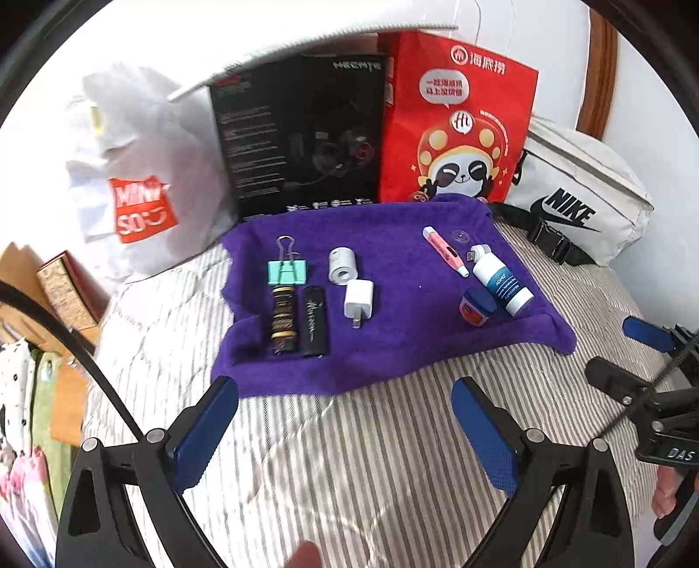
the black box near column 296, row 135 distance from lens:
280 mm
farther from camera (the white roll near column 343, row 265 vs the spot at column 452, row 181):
The spot at column 452, row 181
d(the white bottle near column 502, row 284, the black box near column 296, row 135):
299 mm
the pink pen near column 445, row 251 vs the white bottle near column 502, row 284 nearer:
The white bottle
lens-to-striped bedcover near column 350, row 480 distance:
182 mm
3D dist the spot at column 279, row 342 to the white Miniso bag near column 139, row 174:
230 mm
